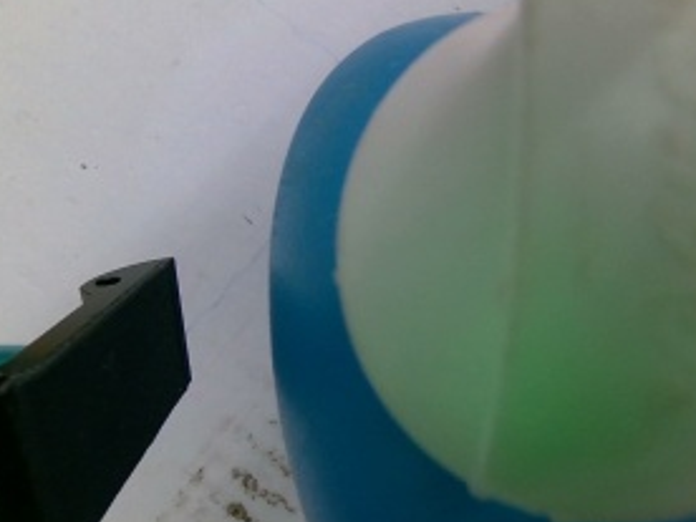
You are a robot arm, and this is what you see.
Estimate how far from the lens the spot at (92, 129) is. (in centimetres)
23.6 cm

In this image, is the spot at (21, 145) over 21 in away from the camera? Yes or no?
no

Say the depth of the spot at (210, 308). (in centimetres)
22.3 cm

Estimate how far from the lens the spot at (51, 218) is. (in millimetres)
232 mm

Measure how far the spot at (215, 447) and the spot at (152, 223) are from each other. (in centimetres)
9.3 cm

